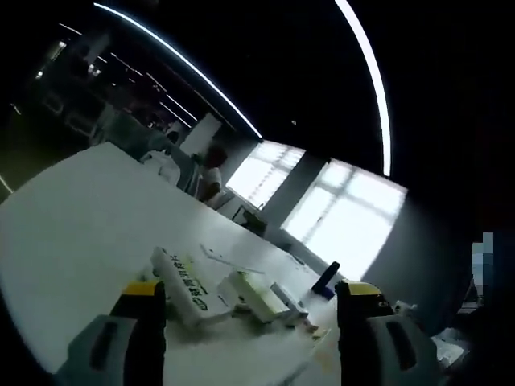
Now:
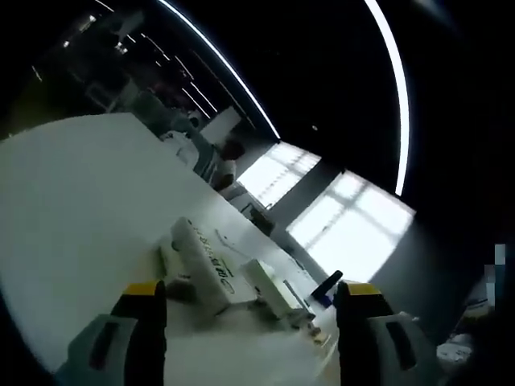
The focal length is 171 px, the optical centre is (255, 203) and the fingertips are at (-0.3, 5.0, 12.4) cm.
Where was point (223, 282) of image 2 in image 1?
[195, 301]
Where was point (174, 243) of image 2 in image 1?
[154, 270]
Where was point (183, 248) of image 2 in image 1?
[162, 274]
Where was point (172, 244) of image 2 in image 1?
[153, 271]
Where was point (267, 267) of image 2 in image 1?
[252, 275]
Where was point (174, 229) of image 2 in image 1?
[152, 259]
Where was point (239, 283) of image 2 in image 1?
[213, 299]
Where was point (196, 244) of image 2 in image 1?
[171, 271]
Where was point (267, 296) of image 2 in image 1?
[251, 303]
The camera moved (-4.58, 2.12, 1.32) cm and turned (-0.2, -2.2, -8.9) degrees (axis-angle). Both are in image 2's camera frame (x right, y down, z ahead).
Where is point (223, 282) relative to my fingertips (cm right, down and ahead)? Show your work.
In image 1: (195, 301)
Lens distortion: too large to triangulate
Estimated depth ≈ 15.4 cm
Right of the camera ≈ -3.1 cm
Down from the camera ≈ 7.8 cm
Offset = (right, down, depth) - fingertips = (-3.1, 7.8, 15.4) - (-0.3, 5.0, 12.4) = (-2.8, 2.8, 3.0) cm
Between the fingers? no
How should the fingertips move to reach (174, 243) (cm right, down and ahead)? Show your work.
In image 1: (154, 270)
Lens distortion: too large to triangulate
Estimated depth ≈ 18.3 cm
Right of the camera ≈ -9.6 cm
Down from the camera ≈ 4.7 cm
Offset = (right, down, depth) - fingertips = (-9.6, 4.7, 18.3) - (-0.3, 5.0, 12.4) = (-9.3, -0.3, 5.9) cm
Between the fingers? no
